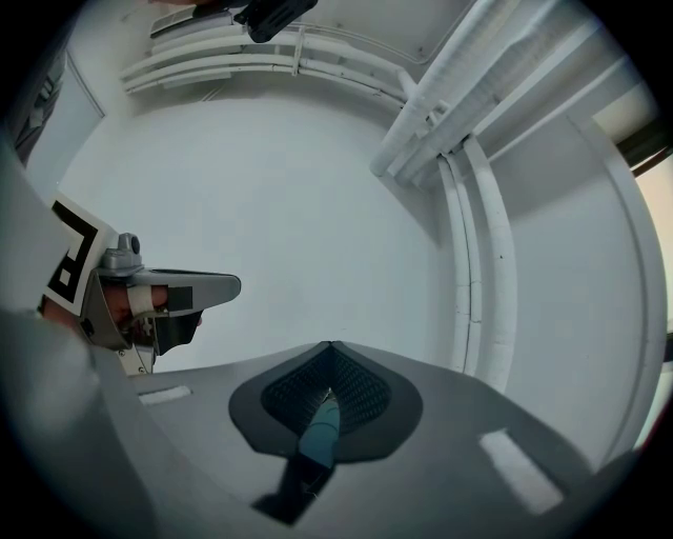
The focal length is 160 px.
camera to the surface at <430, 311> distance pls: 32.7 inches.
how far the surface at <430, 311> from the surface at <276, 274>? 33.9 inches.
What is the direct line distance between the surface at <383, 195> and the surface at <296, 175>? 20.6 inches.
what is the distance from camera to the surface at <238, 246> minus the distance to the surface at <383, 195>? -9.7 inches.
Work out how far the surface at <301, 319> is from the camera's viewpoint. 26.4 inches.
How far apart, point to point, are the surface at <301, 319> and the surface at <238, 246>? 17.0 inches.
